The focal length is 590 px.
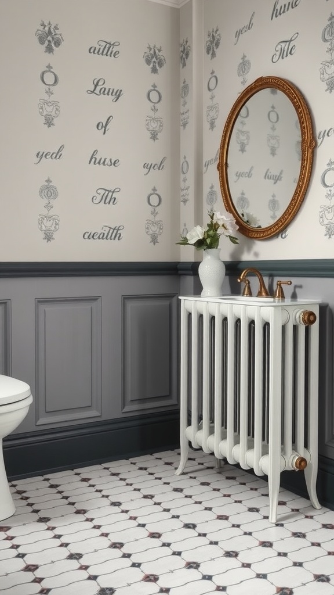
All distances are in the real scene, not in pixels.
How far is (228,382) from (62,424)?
865 millimetres

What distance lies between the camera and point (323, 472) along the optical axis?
2.28 m

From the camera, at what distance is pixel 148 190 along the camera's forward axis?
117 inches

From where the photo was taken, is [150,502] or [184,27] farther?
[184,27]

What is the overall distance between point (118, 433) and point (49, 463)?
0.37 meters

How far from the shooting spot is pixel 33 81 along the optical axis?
260 cm

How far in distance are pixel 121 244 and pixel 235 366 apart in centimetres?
85

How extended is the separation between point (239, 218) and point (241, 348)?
68 centimetres

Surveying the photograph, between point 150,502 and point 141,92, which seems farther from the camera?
point 141,92

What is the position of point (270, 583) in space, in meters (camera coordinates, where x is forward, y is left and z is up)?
(1.72, -0.30, -0.83)

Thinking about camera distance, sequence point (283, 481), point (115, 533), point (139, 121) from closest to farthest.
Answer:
point (115, 533) → point (283, 481) → point (139, 121)

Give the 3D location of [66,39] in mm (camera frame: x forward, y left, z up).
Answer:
(2682, 453, 1167)

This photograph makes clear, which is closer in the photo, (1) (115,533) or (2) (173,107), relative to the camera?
(1) (115,533)

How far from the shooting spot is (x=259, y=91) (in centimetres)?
253

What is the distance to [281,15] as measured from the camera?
7.92ft

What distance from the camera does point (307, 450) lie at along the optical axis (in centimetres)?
224

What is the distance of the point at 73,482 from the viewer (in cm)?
256

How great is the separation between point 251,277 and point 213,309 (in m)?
0.30

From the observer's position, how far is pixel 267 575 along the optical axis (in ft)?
5.77

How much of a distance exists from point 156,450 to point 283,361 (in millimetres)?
1025

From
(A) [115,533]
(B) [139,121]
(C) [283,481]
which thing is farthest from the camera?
(B) [139,121]

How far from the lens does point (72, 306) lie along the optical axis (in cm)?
274

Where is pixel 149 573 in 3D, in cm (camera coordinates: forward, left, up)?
(178, 5, -83)
